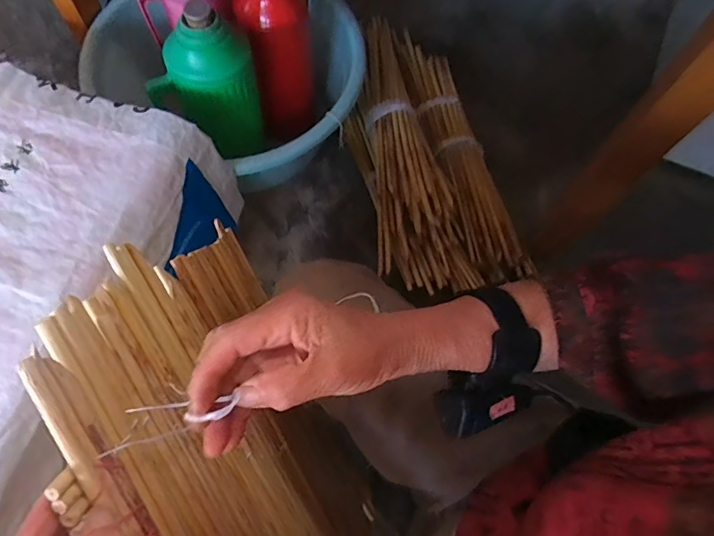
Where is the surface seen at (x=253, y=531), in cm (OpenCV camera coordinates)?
(-8.4, 21.1, 38.5)

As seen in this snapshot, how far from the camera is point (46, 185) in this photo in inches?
21.88

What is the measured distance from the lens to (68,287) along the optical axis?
509 mm

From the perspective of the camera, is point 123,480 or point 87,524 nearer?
point 87,524

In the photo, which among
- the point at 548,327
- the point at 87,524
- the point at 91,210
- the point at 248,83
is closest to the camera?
the point at 87,524

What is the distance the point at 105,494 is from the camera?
26.3 centimetres

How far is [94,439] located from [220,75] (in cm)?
54.3

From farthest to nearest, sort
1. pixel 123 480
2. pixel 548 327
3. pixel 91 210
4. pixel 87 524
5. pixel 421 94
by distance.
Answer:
pixel 421 94 → pixel 91 210 → pixel 548 327 → pixel 123 480 → pixel 87 524

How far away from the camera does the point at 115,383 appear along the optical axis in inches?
12.00

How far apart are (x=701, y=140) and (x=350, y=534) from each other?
2.472ft

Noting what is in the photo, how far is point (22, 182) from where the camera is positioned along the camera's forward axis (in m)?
0.555

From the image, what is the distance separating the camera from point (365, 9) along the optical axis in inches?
48.03

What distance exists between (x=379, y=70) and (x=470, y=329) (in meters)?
0.712

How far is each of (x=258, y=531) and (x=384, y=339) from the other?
22.9 centimetres

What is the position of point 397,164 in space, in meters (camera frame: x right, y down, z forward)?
(0.068, -0.179, 0.808)

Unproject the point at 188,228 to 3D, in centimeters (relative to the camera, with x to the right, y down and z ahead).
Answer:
(-23.1, -5.4, 63.5)

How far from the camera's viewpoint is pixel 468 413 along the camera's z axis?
32.9 centimetres

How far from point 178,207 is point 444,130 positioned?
50.7 cm

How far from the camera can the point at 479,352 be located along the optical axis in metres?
0.309

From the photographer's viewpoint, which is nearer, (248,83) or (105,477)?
(105,477)

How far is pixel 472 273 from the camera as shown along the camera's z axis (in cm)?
78.6

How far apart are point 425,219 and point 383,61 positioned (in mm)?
347
